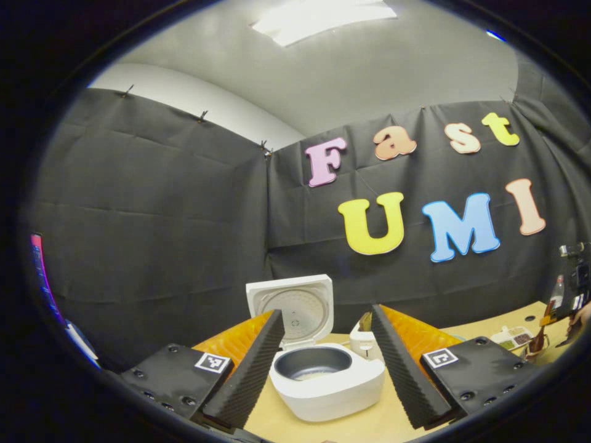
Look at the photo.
The spot at (316,318) or the spot at (314,139), which one's closer?
Options: the spot at (316,318) | the spot at (314,139)
the spot at (316,318)
Determine whether the spot at (365,183) is positioned at a distance of less than 2 m from the camera.
Options: Yes | No
Yes
How much distance separates the camera from the spot at (442,106)?
Options: 1.35 m | 0.77 m
0.77 m
Please determine whether the spot at (276,205) is closer to the camera than the spot at (275,112).
Options: No | Yes
Yes
Depth reading at the spot at (263,157)?
Options: 1.07 m | 2.10 m | 2.94 m | 1.50 m
1.50 m
The spot at (276,205) from the spot at (442,106), distance?
Options: 0.59 m | 0.90 m | 1.38 m | 2.10 m
1.38 m
